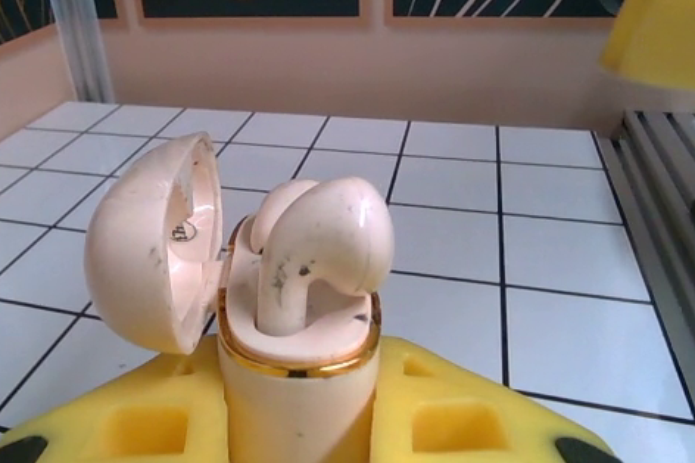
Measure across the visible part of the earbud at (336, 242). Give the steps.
Actual span ≈ 1.9 cm
Endpoints: (257, 284), (388, 215)
Apparent span = sqrt((388 - 257)^2 + (284 - 215)^2) = 148 px
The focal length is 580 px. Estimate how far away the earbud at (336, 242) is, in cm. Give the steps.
Distance = focal length * actual span / apparent span = 580 * 1.9 / 148 = 7.4 cm
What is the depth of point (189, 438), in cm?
6.7
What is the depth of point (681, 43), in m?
0.070
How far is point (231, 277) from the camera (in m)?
0.085
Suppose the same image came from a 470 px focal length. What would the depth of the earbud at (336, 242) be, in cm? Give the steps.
Distance = focal length * actual span / apparent span = 470 * 1.9 / 148 = 6.0 cm
